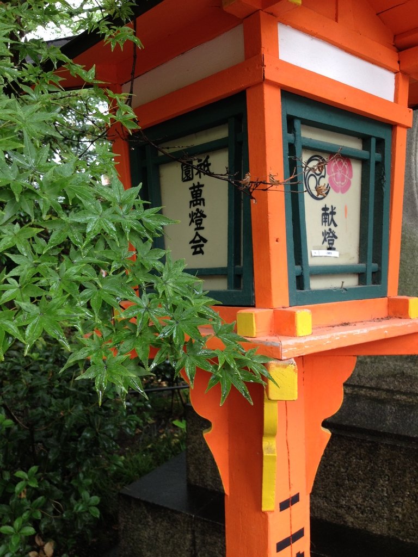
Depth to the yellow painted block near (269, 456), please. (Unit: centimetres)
Around 132 cm
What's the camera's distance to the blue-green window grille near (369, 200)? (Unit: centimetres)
Around 145 cm
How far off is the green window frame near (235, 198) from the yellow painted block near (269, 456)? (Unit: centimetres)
Around 47 cm
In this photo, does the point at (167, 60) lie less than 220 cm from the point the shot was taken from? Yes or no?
Yes
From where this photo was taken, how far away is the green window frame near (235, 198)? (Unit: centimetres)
Around 133 cm
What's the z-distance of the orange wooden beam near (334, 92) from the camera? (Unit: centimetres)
Around 133 cm
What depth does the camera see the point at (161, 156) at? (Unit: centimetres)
Around 146 cm
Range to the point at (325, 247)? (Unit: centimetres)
Around 138 cm
